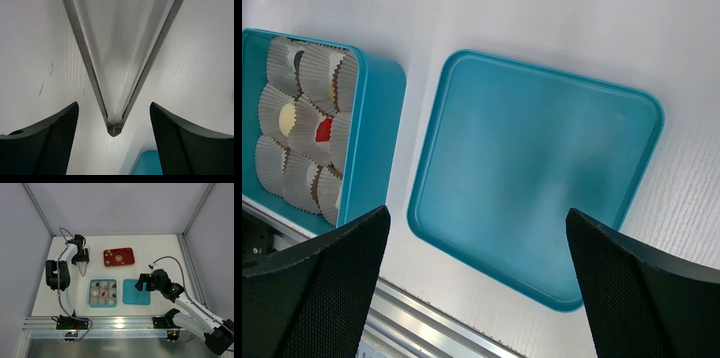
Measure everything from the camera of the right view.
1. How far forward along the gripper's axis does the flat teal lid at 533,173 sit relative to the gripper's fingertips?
83 mm.
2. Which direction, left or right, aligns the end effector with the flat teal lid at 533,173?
Right.
